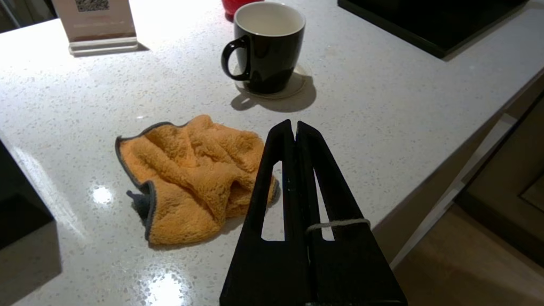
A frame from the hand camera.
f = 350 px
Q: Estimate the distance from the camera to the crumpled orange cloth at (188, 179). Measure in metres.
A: About 0.335 m from the camera.
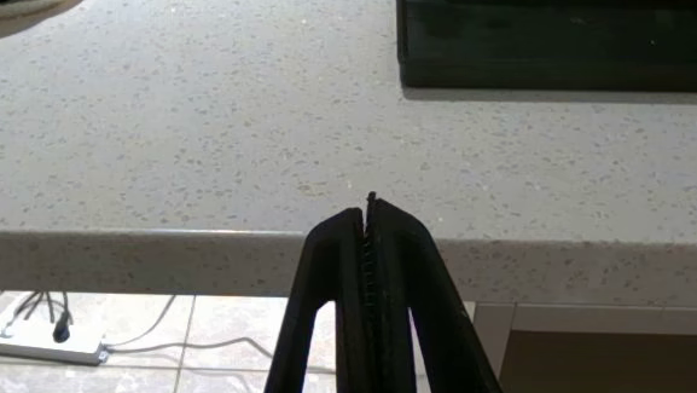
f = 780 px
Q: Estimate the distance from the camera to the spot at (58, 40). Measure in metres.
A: About 0.459 m from the camera.
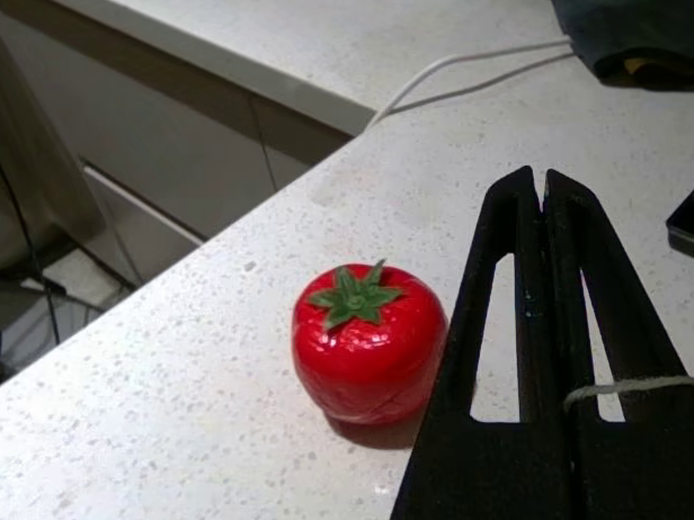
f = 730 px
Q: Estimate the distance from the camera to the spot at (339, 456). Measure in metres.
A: About 0.362 m from the camera.
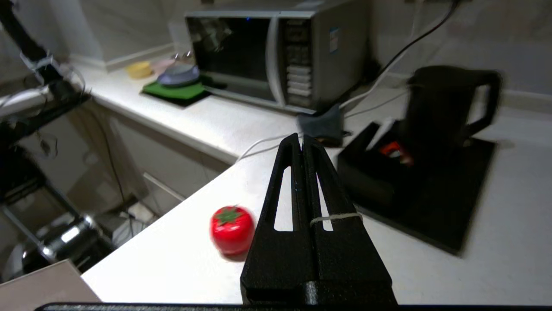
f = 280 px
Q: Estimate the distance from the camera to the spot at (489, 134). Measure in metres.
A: About 0.677 m from the camera.
